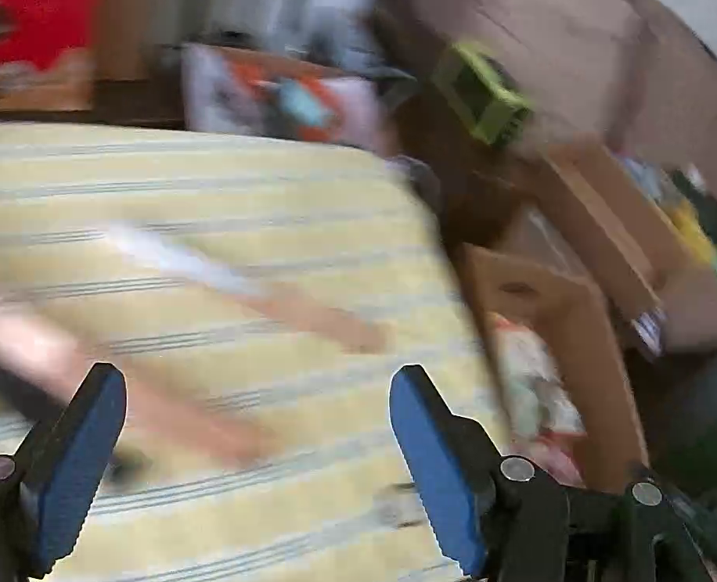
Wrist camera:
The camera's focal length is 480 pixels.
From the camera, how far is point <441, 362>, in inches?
14.2 in
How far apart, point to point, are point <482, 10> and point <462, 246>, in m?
0.541 m
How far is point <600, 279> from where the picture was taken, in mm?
862 mm
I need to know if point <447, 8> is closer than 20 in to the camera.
no
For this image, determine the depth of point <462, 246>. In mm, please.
613 mm
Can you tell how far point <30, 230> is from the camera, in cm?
28.1 cm
